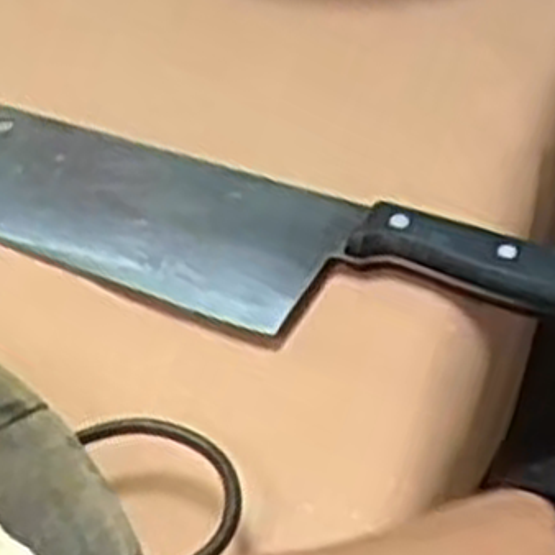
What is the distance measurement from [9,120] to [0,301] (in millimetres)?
110

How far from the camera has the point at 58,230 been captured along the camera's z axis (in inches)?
19.03

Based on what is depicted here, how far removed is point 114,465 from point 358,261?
126mm

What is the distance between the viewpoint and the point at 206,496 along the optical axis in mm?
390

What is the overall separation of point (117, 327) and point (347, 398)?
8.9 cm

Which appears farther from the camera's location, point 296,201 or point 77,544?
point 296,201

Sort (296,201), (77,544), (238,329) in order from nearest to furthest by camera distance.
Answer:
(77,544) → (238,329) → (296,201)

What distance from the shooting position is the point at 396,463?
0.41m

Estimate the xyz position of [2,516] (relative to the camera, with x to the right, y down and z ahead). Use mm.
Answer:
(-72, 63, 332)

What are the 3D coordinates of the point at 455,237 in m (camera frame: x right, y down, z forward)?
(0.065, -0.015, 0.465)

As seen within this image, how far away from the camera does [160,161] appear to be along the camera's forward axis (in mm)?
517

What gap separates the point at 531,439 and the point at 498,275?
579 mm

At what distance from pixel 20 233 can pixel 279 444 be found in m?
0.15

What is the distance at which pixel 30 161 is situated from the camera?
0.52 m

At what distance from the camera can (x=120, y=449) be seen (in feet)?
1.30

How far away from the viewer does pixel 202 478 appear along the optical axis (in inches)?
15.43

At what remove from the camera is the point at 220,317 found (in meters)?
0.45

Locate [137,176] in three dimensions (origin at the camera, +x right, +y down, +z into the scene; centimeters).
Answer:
(-5.7, -4.1, 51.1)

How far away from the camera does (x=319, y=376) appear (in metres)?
0.43

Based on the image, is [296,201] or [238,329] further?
[296,201]

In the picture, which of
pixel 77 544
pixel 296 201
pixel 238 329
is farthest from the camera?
pixel 296 201
